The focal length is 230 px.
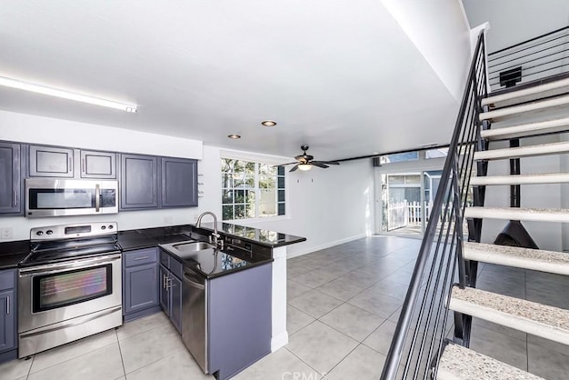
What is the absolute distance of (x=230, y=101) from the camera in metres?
2.19

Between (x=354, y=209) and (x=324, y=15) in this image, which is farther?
(x=354, y=209)

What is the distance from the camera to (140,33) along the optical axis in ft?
4.22

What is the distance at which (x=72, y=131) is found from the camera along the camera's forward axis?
2.78 metres

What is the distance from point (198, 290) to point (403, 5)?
7.89ft

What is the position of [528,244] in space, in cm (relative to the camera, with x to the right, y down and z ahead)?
(382, 85, 361)

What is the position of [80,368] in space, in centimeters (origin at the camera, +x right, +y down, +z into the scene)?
(-178, 156, 202)

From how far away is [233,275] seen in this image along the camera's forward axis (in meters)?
1.97

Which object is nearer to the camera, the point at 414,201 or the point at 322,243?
the point at 322,243

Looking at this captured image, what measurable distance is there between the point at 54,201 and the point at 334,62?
129 inches

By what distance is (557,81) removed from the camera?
2140 millimetres

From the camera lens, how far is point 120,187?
303cm

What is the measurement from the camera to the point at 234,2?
1.10 m

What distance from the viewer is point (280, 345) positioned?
2.30 meters

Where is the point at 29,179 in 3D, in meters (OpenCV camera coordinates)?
(-2.73, -0.11, 2.50)

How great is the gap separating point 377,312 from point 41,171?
4.27 metres

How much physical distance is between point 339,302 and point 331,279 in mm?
832

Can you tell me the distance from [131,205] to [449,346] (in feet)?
11.6

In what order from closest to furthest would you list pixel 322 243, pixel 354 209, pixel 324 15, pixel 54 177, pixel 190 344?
pixel 324 15, pixel 190 344, pixel 54 177, pixel 322 243, pixel 354 209

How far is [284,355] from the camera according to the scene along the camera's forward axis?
219cm

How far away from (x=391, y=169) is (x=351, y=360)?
6750 mm

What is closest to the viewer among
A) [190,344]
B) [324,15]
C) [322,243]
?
[324,15]
